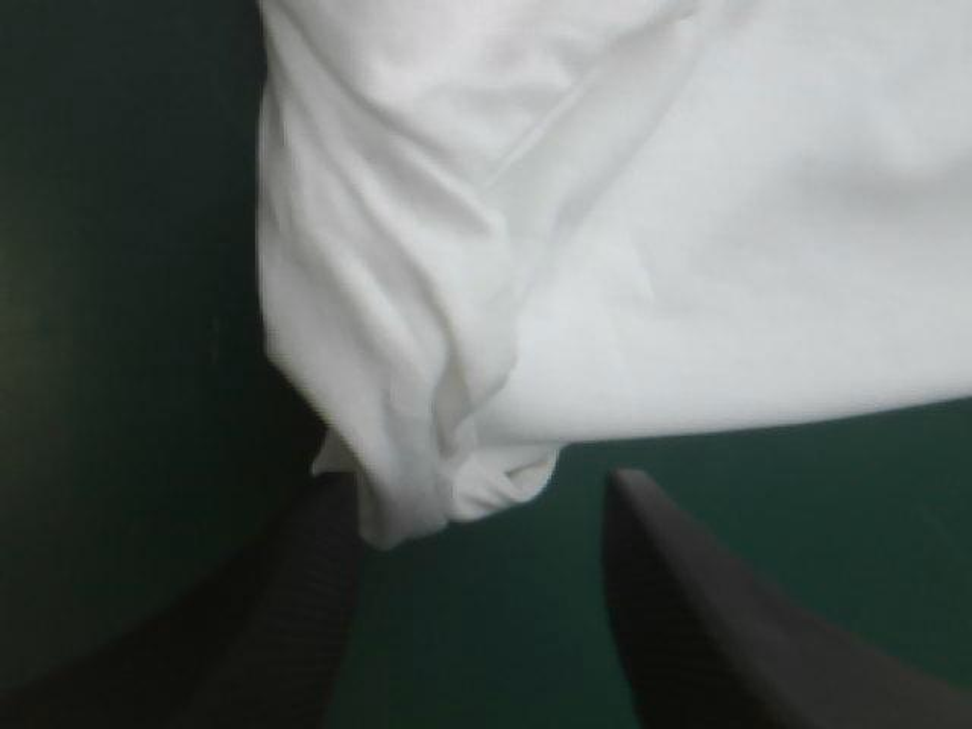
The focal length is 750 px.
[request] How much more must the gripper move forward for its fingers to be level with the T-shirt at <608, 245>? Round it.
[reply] I'd say 5 cm.
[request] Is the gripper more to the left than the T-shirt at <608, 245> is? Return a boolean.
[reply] True
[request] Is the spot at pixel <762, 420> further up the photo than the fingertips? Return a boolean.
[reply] True.
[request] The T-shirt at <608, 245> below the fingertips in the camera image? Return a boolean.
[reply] False.
